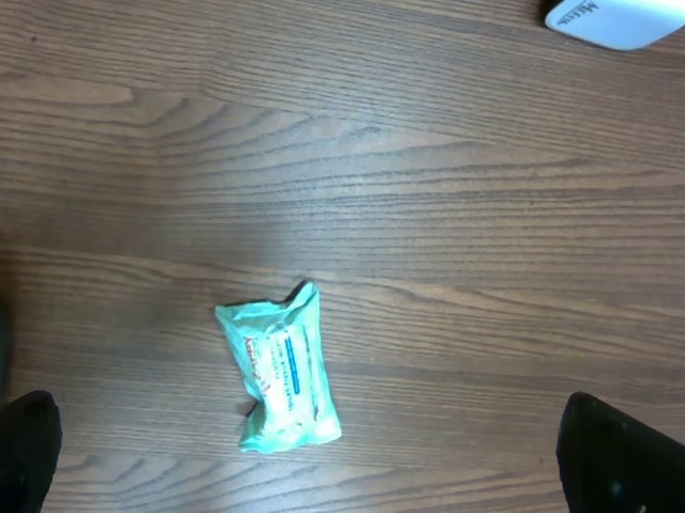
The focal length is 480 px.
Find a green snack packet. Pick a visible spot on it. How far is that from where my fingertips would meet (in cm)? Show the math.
Where the fingertips would meet: at (298, 419), depth ≈ 9.5 cm
Green snack packet: at (273, 330), depth ≈ 34.9 cm
Forward = object depth − fingertip depth = 34.9 − 9.5 = 25.4 cm
Right of the fingertips ≈ -2.1 cm
Down from the fingertips ≈ 2.4 cm
Distance = √(forward² + right² + down²) = √(25.4² + (-2.1)² + 2.4²) = 25.6 cm
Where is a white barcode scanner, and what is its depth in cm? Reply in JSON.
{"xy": [618, 18], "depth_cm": 34.1}
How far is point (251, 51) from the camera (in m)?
0.350
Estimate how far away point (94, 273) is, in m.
0.355
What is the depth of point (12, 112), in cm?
33.3
